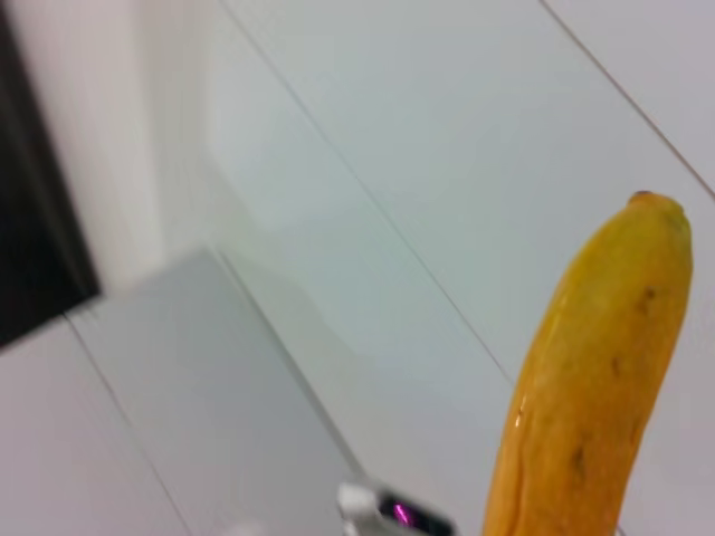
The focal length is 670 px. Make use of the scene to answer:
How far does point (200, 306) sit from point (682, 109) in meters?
0.913

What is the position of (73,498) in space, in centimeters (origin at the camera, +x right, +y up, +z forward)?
(-44.7, -35.0, 104.5)

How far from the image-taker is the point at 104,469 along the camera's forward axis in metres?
1.067

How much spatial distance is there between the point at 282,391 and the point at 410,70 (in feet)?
2.256

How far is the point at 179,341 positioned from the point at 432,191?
666mm

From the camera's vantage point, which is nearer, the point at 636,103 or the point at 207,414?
the point at 636,103

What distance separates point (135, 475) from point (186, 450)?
0.082m

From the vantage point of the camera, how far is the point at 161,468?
1.078 m

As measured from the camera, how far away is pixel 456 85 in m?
0.578

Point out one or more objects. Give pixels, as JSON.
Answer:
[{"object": "banana", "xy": [592, 391]}]

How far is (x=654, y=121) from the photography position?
0.462 m

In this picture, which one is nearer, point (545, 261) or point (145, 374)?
point (545, 261)

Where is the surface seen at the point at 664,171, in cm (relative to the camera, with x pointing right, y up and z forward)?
(20.4, 6.7, 46.6)

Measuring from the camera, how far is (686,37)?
1.364 feet

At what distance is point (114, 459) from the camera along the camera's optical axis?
1075mm

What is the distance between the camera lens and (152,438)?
3.591ft

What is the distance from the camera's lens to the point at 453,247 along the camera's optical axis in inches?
26.38

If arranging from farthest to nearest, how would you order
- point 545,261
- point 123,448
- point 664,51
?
point 123,448, point 545,261, point 664,51
